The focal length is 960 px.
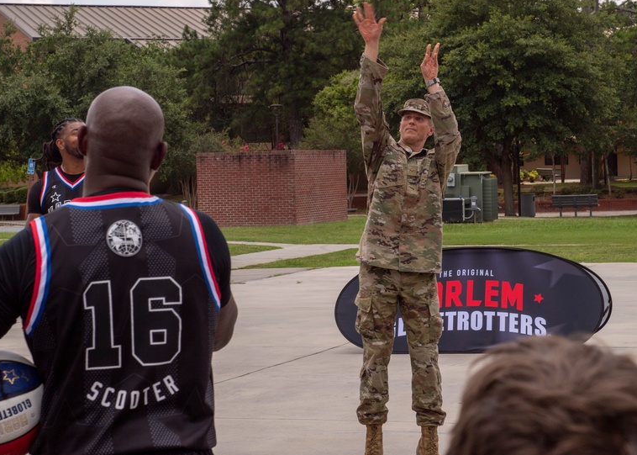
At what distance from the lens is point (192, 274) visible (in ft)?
8.57

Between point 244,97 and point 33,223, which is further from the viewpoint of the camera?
point 244,97

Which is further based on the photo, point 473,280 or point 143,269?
point 473,280

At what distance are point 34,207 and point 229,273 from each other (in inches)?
213

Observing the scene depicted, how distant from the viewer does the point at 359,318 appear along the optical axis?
5.58 meters

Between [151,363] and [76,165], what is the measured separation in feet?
17.7

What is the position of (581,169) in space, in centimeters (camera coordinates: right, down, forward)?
(1465, -322, 5334)

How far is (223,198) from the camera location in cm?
3532

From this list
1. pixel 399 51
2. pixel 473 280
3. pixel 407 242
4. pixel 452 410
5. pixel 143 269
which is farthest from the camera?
pixel 399 51

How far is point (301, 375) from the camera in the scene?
8372 millimetres

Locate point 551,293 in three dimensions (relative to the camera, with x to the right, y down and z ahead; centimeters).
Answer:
(215, 61, 884)

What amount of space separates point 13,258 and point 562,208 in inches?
1635

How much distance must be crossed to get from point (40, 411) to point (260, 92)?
2027 inches

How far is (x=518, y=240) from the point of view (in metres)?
24.9

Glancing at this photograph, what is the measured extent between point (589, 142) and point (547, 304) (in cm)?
3325

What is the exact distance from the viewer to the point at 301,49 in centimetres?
5124

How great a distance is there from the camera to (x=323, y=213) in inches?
1456

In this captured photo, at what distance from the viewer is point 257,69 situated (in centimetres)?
5321

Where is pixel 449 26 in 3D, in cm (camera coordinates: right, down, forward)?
(542, -834, 3983)

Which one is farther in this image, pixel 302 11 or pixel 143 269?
pixel 302 11

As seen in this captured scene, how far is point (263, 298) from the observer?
550 inches

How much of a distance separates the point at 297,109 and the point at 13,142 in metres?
16.2

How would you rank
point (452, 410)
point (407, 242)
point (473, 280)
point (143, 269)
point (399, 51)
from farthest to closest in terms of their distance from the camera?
point (399, 51), point (473, 280), point (452, 410), point (407, 242), point (143, 269)
